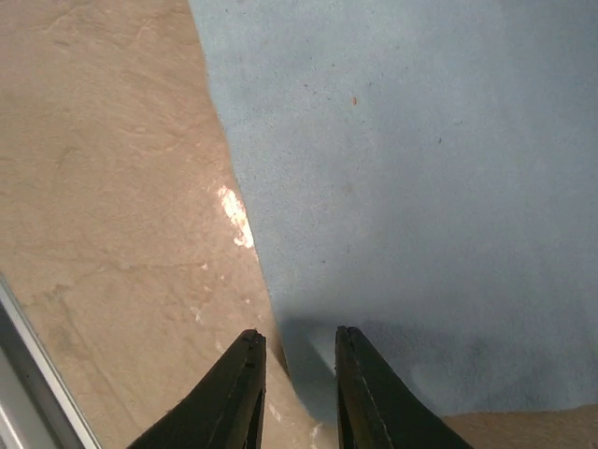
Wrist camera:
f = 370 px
The cloth located at (420, 168) is how far from the camera? ~8.6 centimeters.
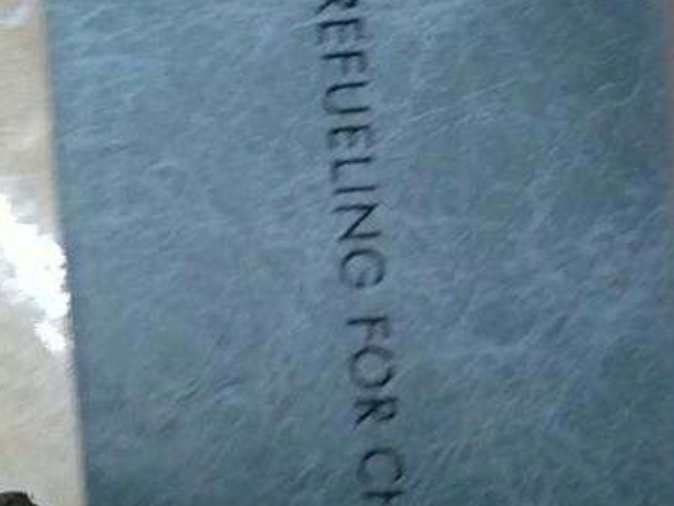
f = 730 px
Point (249, 480) is how far from the camera? ~7.8 centimeters.
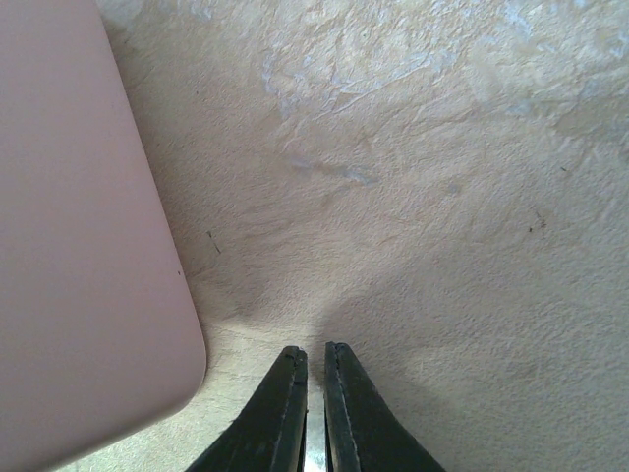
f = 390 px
The pink case located at (79, 246) is how far from the camera? ~8.0 centimeters.
